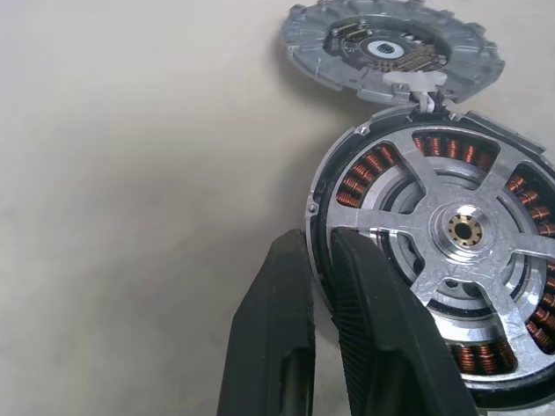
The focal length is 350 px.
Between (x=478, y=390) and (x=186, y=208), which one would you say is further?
(x=186, y=208)

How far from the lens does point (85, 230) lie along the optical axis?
0.123 metres

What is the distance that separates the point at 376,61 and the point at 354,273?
117 millimetres

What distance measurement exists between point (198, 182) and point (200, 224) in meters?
0.019

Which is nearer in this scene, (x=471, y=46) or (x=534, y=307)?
(x=534, y=307)

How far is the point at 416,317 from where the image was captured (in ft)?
0.207

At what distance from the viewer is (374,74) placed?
146mm

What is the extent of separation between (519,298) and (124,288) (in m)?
0.121

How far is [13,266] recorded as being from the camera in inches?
4.54

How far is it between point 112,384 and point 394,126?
0.123 m

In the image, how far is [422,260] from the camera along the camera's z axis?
100 millimetres

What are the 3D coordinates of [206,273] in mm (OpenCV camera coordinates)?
(-24, 22, 116)

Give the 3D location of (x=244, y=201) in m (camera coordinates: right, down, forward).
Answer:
(-0.013, -0.002, 0.133)

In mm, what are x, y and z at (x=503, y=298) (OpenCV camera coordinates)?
(63, 25, 96)

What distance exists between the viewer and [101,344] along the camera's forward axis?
10.3 centimetres

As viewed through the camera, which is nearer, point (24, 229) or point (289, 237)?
point (289, 237)

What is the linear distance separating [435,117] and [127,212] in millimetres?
119

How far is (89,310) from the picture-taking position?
10.9cm

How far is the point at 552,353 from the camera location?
0.301 feet

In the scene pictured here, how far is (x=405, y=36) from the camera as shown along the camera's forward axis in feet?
0.557

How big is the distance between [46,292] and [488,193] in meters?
0.147
